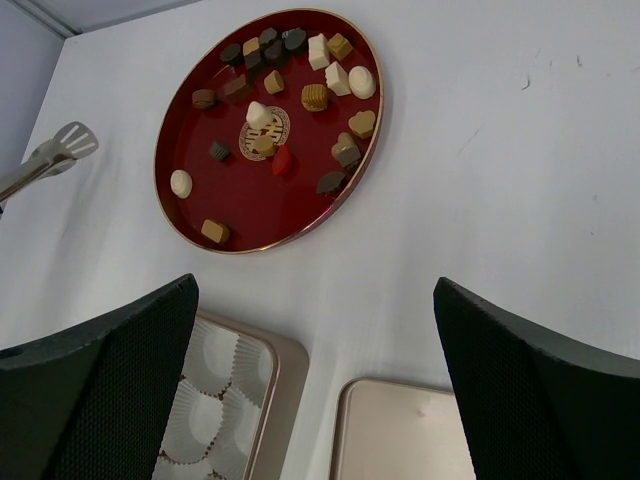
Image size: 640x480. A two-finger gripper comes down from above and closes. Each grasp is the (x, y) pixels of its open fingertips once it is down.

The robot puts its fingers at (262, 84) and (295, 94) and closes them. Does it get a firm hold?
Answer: Yes

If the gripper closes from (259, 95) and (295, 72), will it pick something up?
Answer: Yes

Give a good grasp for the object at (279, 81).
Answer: [[265, 96], [291, 80]]

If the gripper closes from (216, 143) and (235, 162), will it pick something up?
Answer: Yes

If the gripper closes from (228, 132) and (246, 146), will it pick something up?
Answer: No

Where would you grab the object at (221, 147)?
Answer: [[209, 174], [238, 133]]

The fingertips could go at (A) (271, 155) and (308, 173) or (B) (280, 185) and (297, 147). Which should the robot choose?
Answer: B

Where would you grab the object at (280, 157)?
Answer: [[274, 190], [298, 141]]

